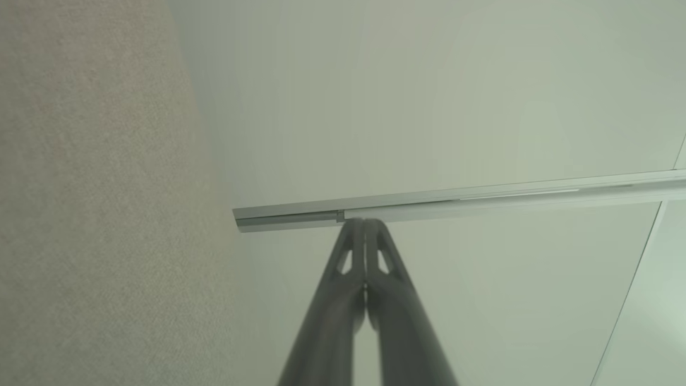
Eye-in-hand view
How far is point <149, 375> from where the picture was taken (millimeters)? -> about 236 mm
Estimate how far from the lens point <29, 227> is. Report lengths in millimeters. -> about 168 mm
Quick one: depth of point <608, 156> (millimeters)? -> about 701 mm
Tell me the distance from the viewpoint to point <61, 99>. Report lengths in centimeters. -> about 19.7 cm
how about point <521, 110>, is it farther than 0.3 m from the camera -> yes
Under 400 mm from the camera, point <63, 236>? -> yes
